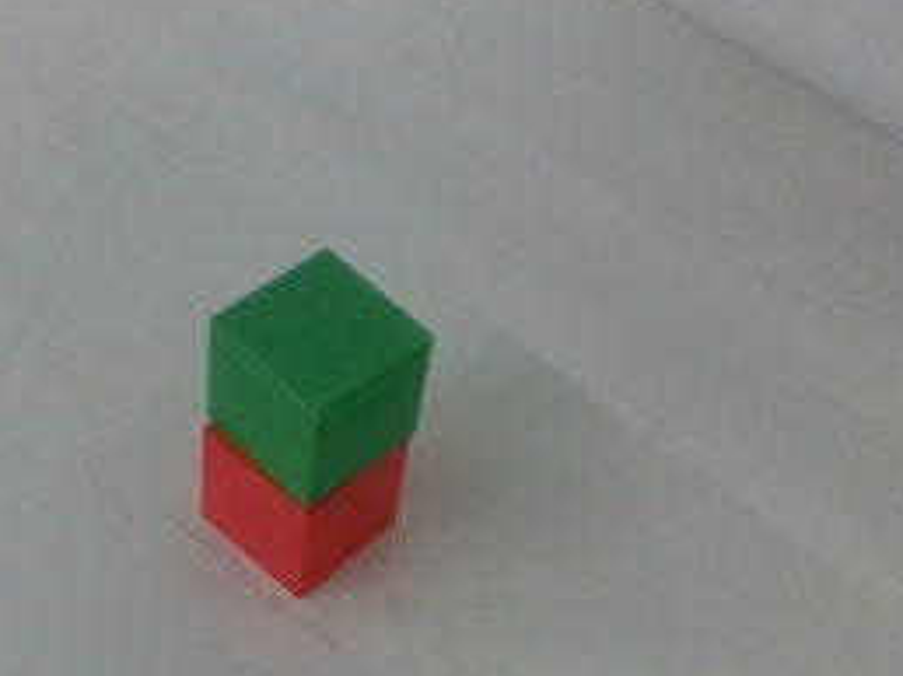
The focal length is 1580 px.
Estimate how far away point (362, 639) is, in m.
0.542
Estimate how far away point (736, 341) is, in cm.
62.9
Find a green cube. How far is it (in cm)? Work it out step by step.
Pixel: (320, 355)
Endpoints: (240, 447), (386, 301)
Apparent span = sqrt((386 - 240)^2 + (447 - 301)^2) = 206 px
Actual span: about 6.6 cm
Distance from the camera = focal length * actual span / apparent span = 1580 * 6.6 / 206 = 50.6 cm
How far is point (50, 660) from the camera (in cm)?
53.2
